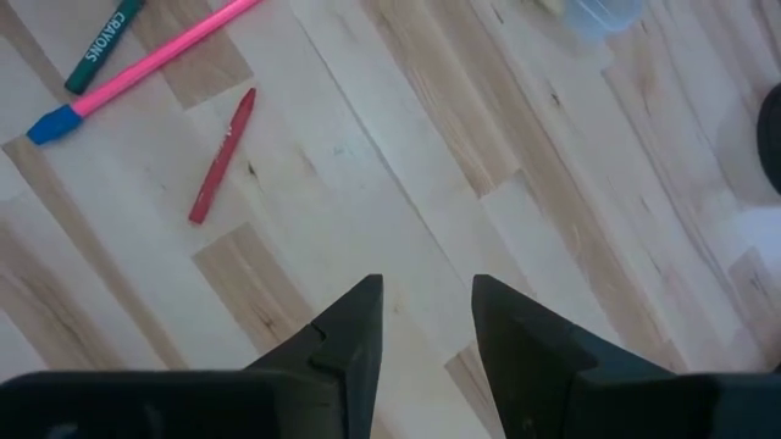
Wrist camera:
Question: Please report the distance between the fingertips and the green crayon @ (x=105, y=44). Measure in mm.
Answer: around 231 millimetres

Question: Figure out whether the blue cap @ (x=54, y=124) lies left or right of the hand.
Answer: left

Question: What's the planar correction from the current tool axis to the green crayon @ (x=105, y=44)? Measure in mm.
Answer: left by 168 millimetres; up by 72 millimetres

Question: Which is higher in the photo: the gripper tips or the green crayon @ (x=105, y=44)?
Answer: the green crayon @ (x=105, y=44)

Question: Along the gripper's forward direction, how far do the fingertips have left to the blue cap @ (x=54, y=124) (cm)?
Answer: around 11.5 centimetres

